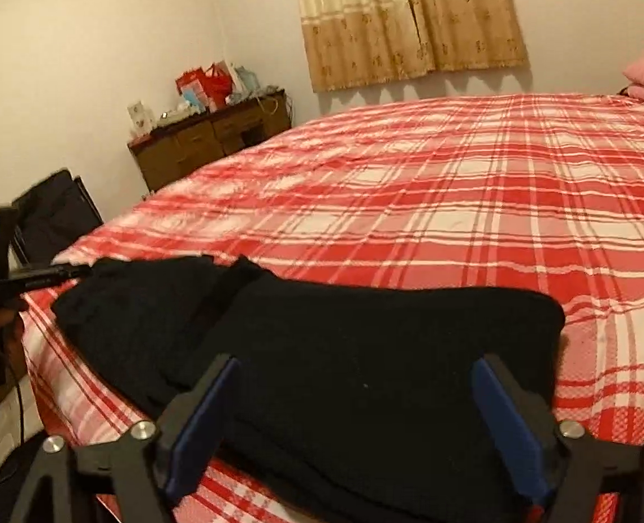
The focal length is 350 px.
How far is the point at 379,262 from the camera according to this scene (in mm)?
293

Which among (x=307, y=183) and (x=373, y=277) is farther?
(x=307, y=183)

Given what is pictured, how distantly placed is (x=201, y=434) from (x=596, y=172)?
1.623 ft

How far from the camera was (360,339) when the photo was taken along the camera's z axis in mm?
199

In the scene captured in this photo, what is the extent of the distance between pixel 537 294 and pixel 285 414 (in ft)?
0.504

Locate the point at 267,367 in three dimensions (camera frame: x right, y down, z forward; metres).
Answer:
(-0.034, 0.065, 0.205)

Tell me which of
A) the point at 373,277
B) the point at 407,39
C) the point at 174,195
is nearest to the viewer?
the point at 373,277

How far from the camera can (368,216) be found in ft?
1.283

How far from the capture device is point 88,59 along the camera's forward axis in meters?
1.782

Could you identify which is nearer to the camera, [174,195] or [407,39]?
[174,195]

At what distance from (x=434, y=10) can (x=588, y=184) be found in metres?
2.135

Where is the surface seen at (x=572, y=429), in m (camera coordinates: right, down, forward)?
(0.061, 0.042, 0.062)

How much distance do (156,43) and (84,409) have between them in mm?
2973

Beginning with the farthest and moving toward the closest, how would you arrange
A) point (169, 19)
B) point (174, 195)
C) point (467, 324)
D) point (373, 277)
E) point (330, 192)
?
1. point (169, 19)
2. point (174, 195)
3. point (330, 192)
4. point (373, 277)
5. point (467, 324)

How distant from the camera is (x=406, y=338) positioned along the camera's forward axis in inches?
7.31

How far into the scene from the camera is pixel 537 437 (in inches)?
2.50

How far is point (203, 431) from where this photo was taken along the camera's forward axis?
0.268 feet

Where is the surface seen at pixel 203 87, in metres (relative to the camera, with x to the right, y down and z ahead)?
(-0.948, -1.344, 2.357)

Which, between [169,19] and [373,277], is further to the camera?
[169,19]

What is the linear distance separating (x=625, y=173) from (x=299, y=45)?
8.916 ft

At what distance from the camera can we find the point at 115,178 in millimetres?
2142

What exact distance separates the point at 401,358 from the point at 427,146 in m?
0.522

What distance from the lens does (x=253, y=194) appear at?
2.010 feet
